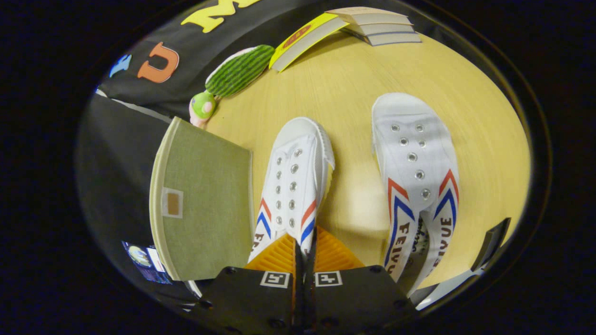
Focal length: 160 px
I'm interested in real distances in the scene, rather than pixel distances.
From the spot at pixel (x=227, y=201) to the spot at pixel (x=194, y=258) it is 12.7 cm.
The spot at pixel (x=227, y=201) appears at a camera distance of 24.0 cm.
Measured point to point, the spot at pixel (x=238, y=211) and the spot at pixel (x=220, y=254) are 9.7 cm apart.
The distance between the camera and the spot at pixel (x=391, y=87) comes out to 17.1 cm.
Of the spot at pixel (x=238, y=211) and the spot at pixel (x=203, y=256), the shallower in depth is the spot at pixel (x=203, y=256).
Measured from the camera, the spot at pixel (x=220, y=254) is 18.9 cm away.
